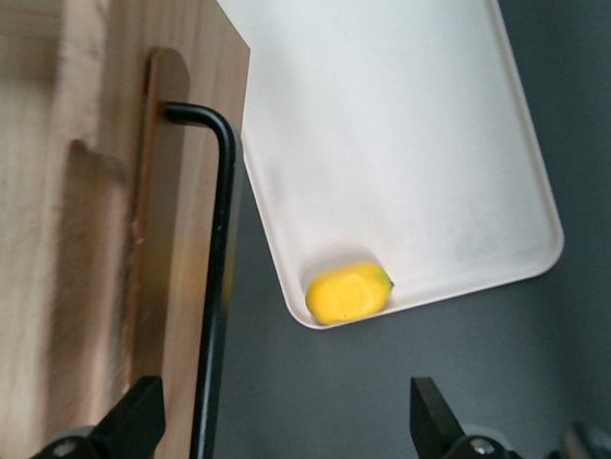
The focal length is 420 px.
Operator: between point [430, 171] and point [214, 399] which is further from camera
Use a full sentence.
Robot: Between point [214, 399] and point [430, 171], the one that lies farther from the camera is point [430, 171].
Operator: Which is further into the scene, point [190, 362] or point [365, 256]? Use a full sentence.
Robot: Between point [190, 362] and point [365, 256], the object deeper in the scene is point [365, 256].
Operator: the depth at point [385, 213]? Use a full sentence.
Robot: Point [385, 213] appears at a camera distance of 16.3 inches.
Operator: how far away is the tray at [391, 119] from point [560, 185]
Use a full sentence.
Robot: The distance of point [560, 185] from the tray at [391, 119] is about 6.6 inches.
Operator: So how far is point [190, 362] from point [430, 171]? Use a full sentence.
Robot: The straight-line distance between point [190, 362] and point [430, 171] is 11.5 inches.
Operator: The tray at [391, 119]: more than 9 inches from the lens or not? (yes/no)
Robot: yes
